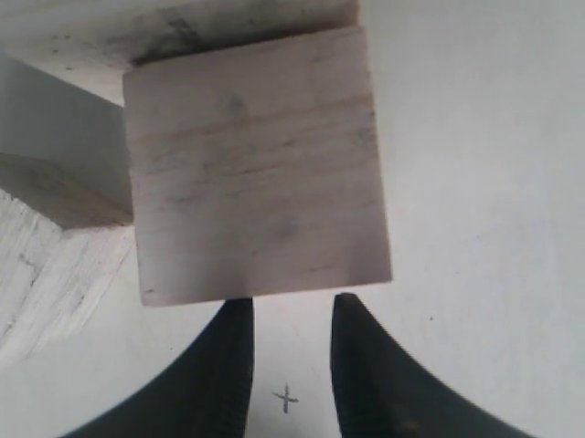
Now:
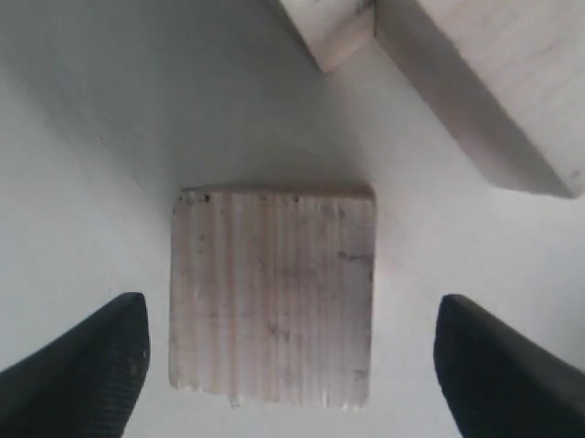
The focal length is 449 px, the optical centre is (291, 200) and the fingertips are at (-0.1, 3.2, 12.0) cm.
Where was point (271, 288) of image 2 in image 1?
out of view
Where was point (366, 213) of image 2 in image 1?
[50, 240]
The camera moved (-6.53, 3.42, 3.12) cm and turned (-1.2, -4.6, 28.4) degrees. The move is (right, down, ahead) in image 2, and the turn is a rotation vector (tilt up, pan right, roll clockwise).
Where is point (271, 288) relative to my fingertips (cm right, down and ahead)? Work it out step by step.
Match in image 1: out of view, so can't triangulate
Depth by eye ≈ 10.6 cm
Right of the camera = (x - centre x) × depth / focal length = (271 - 291) × 10.6 / 449 = -0.5 cm
Down from the camera = (y - centre y) × depth / focal length = (288 - 200) × 10.6 / 449 = 2.1 cm
From the fingertips = (right, down, depth) - fingertips = (-0.5, 2.1, 10.6) - (-0.1, 3.2, 12.0) = (-0.4, -1.1, -1.4) cm
Between the fingers? maybe
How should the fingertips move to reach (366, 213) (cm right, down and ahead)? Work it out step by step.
Match in image 1: (50, 240)
Lens distortion: small
Corrected for the turn = (50, 240) rotated by (1.2, 4.6, -28.4) degrees = (137, 327)
Disparity in x = 137 - 366 = -229 px
Pixels from centre = 137 - 291 = -154 px
Depth = (focal length × move right - pixels from centre × move ahead) / disparity = (449 × (-6.53) - (-154) × 3.12) / (-229) = (-2931.97 - (-480.48)) / (-229) = -2451.49 / (-229) = 10.7 cm
Right of the camera = (x - centre x) × depth / focal length = (366 - 291) × 10.7 / 449 = 1.8 cm
Down from the camera = (y - centre y) × depth / focal length = (213 - 200) × 10.7 / 449 = 0.3 cm
From the fingertips = (right, down, depth) - fingertips = (1.8, 0.3, 10.7) - (-0.1, 3.2, 12.0) = (1.9, -2.9, -1.3) cm
Between the fingers? no
